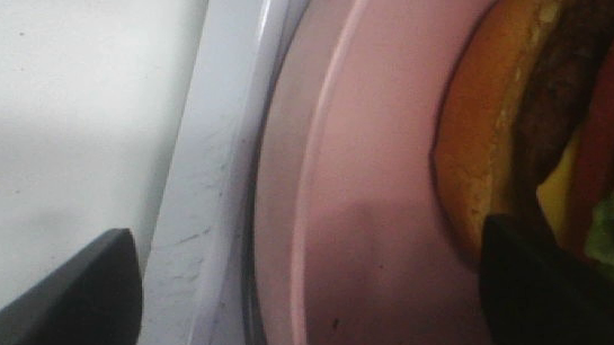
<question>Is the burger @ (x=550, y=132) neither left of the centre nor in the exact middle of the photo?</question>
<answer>Yes.</answer>
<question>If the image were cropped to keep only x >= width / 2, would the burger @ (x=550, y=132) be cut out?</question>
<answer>No.</answer>
